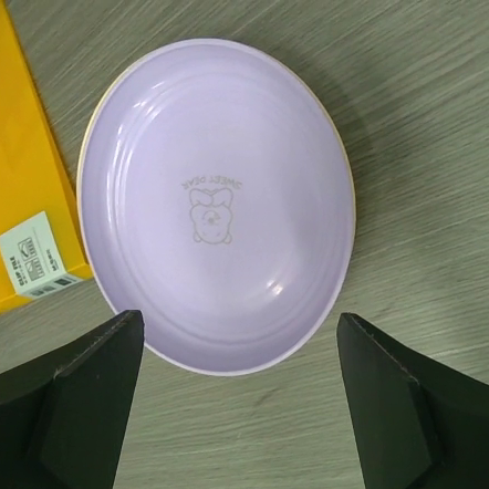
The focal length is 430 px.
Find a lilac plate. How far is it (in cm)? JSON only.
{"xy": [217, 205], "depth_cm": 27.4}
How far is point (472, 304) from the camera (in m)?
0.234
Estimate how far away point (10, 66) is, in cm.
33.9
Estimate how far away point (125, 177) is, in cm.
30.0
